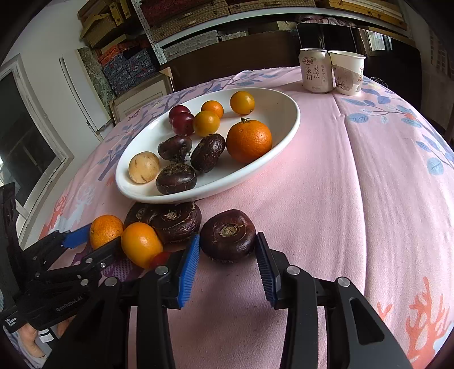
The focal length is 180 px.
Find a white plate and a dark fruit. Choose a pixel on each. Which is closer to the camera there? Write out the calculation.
White plate: at (276, 109), depth: about 21.7 cm
Dark fruit: at (227, 235), depth: about 11.7 cm
Compare the depths: 11.7 < 21.7
Answer: dark fruit
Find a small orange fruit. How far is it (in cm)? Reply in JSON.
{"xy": [106, 228], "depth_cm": 14.0}
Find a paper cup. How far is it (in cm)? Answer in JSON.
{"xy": [347, 72], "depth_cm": 19.4}
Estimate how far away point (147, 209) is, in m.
0.158
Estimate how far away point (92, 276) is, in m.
0.094
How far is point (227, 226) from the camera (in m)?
0.121
